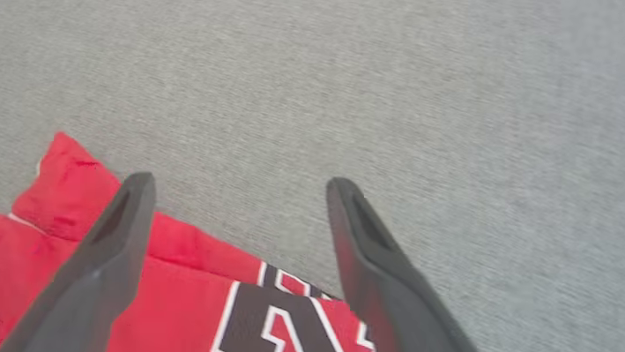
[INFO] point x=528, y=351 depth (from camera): 21.7 cm
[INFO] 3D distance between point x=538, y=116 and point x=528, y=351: 12.3 cm
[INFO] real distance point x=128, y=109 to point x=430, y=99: 18.4 cm
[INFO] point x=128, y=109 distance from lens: 26.3 cm
